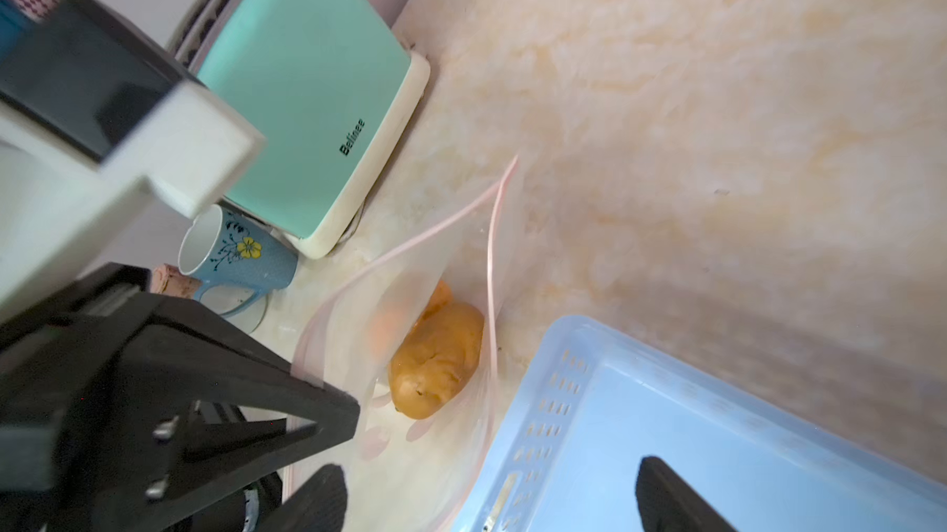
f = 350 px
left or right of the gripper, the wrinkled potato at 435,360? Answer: left
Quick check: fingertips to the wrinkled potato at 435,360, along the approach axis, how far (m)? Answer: 0.135
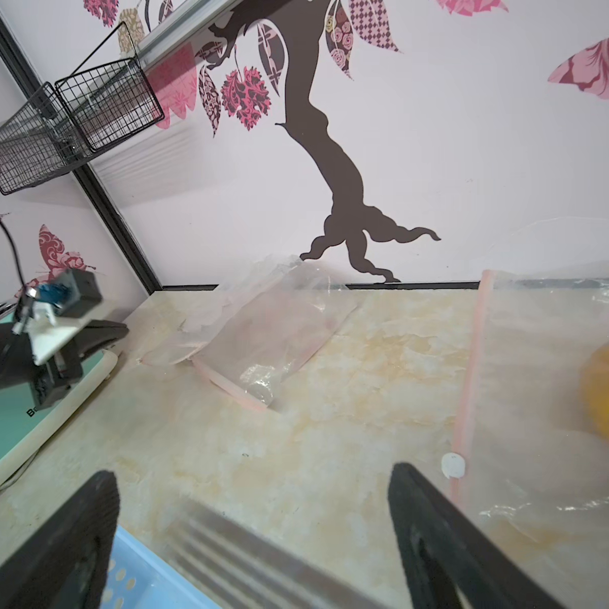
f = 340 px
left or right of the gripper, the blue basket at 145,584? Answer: left
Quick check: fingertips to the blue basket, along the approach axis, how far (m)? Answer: 0.102
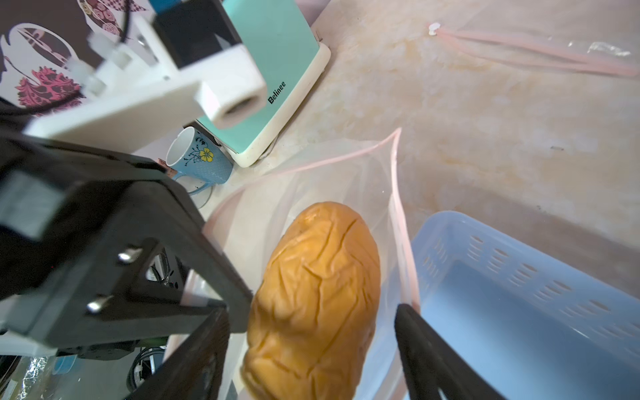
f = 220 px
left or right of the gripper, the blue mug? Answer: left
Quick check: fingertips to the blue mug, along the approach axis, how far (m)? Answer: 0.327
